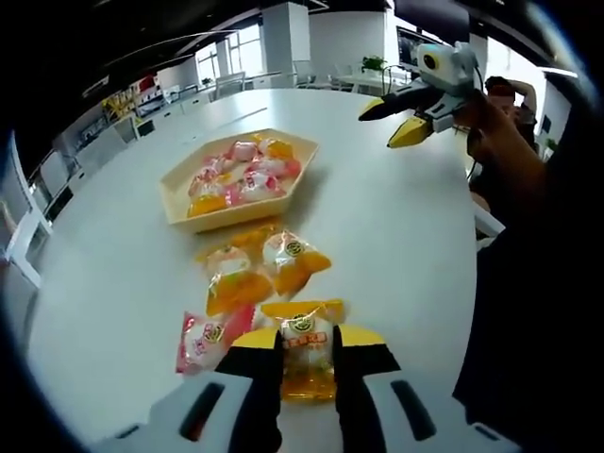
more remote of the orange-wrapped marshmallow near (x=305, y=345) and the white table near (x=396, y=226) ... the white table
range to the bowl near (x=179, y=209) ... 20.1 centimeters
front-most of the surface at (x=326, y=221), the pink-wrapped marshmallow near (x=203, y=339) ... the pink-wrapped marshmallow near (x=203, y=339)
